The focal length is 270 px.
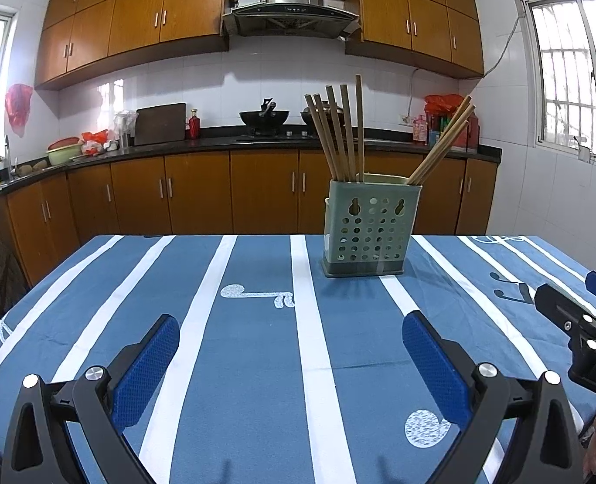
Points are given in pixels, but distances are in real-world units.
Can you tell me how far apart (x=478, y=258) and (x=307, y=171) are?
114.3 centimetres

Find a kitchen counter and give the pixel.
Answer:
(214, 136)

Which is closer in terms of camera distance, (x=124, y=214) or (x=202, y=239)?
(x=202, y=239)

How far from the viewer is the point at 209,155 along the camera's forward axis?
1355 millimetres

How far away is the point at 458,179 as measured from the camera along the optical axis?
1.59 metres

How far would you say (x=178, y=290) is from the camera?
345 mm

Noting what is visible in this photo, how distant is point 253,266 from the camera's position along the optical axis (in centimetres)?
41.7

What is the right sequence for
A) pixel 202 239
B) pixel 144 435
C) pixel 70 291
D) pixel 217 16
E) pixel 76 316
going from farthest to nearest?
pixel 217 16
pixel 202 239
pixel 70 291
pixel 76 316
pixel 144 435

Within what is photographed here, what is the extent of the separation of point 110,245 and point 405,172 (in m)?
1.57

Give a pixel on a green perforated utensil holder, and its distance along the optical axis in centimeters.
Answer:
(365, 229), 36.9 centimeters

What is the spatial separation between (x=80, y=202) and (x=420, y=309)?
74.16 inches

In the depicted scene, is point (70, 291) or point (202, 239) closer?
point (70, 291)

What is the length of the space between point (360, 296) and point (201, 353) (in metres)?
0.21

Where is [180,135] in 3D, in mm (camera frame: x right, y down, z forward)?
(-855, -780, 1727)

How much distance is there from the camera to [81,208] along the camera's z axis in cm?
132.5

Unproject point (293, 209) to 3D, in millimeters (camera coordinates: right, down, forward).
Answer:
(-25, -186, 1548)

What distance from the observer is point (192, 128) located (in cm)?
170.7

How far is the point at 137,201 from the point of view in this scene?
4.535 feet

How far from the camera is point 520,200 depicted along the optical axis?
1.41 m
